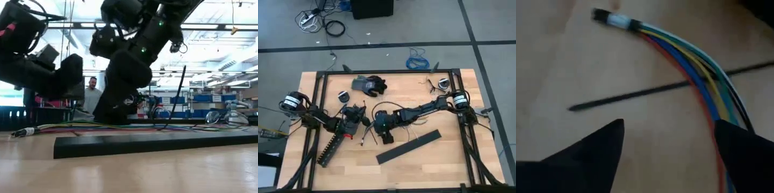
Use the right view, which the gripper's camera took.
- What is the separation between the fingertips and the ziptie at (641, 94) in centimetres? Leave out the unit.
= 5.2
